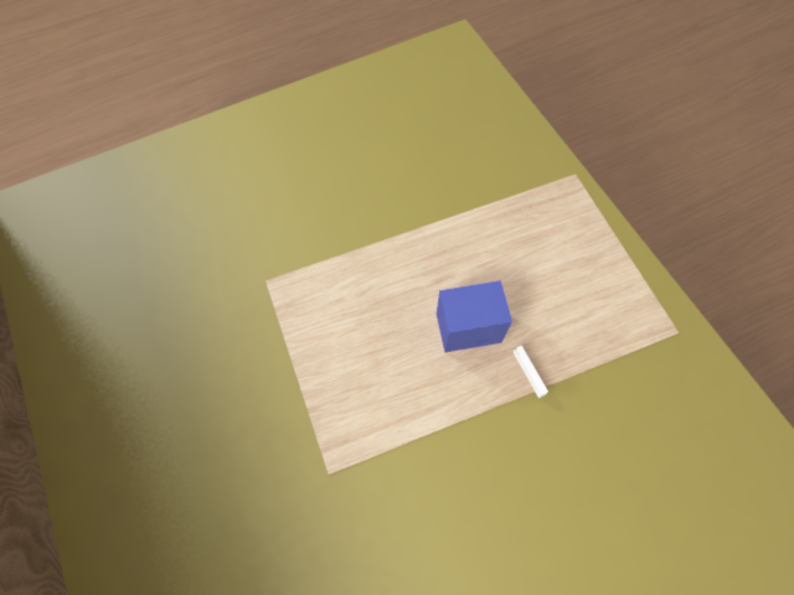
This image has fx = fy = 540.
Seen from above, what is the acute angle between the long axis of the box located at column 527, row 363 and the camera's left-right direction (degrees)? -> 66
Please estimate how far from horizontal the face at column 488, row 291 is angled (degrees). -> 0
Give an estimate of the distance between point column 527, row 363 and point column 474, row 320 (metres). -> 0.102
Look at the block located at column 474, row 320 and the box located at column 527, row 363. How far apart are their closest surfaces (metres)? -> 0.020
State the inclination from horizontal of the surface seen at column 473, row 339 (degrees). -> 90
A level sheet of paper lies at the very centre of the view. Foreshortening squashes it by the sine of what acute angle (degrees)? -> 66
